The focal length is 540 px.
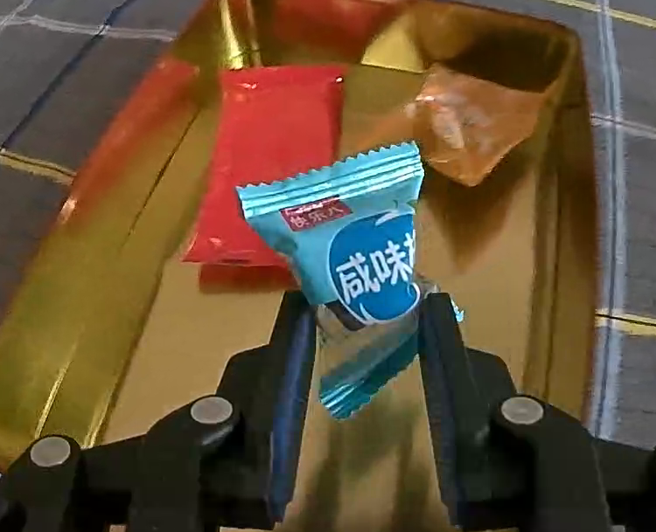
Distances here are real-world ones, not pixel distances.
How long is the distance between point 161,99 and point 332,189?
14.4 centimetres

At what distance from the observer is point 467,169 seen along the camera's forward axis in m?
0.194

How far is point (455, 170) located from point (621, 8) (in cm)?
21.4

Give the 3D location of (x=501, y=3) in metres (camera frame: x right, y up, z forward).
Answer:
(0.108, 0.161, 0.293)

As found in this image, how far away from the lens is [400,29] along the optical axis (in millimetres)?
236

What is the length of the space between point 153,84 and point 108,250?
0.232 ft

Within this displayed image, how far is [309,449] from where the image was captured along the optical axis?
180 mm

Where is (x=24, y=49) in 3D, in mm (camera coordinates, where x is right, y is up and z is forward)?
(-210, 136, 302)

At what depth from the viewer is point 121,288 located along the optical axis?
0.211 meters

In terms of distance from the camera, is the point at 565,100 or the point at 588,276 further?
the point at 565,100

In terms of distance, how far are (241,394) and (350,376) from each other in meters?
0.037

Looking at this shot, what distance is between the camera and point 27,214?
0.234 m

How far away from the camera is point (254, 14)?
0.811 feet

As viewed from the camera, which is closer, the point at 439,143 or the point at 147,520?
the point at 147,520

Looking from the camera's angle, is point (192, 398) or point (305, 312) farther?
point (192, 398)

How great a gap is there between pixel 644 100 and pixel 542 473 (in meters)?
0.258

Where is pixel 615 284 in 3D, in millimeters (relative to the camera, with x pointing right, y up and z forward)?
(116, -11, 198)

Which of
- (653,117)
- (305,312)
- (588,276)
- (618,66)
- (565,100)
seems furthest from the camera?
(618,66)

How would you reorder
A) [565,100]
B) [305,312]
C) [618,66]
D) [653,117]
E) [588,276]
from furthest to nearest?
1. [618,66]
2. [653,117]
3. [565,100]
4. [588,276]
5. [305,312]

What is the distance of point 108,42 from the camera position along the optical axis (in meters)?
0.296

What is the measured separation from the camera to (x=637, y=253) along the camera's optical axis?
203 mm

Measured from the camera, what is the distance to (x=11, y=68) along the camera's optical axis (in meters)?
0.292

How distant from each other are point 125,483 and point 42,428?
13.3cm
